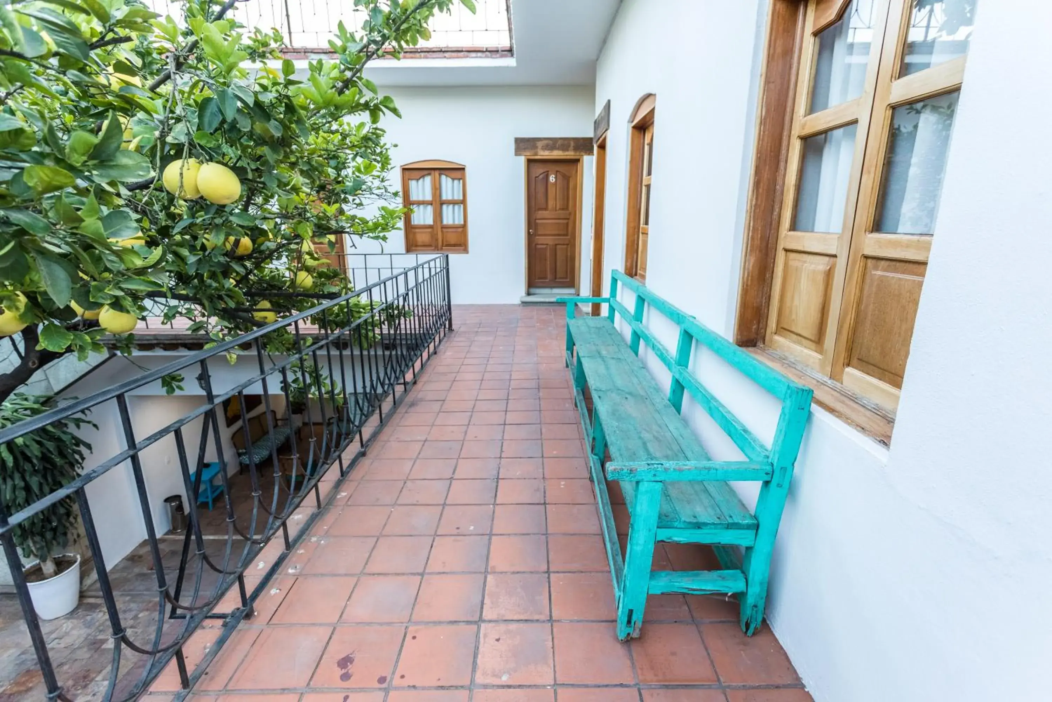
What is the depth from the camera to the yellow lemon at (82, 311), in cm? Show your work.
Edge pixels: (69, 306), (99, 314)
Physical size across the view ≈ 8.9 cm
Apparent size = √((99 - 69)² + (314 - 306)²) = 31 px
Focal length ≈ 470 px
Depth = focal length · physical size / apparent size = 470 · 8.9 / 31 = 134.9 cm
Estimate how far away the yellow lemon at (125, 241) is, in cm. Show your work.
Edge pixels: (110, 242), (144, 236)
Physical size across the view ≈ 8.9 cm
Apparent size = √((144 - 110)² + (242 - 236)²) = 35 px
Depth = focal length · physical size / apparent size = 470 · 8.9 / 35 = 119.5 cm
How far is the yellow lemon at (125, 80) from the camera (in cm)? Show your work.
Edge pixels: (109, 83), (140, 78)
Physical size across the view ≈ 7.2 cm
Apparent size = √((140 - 109)² + (83 - 78)²) = 31 px
Depth = focal length · physical size / apparent size = 470 · 7.2 / 31 = 109.2 cm
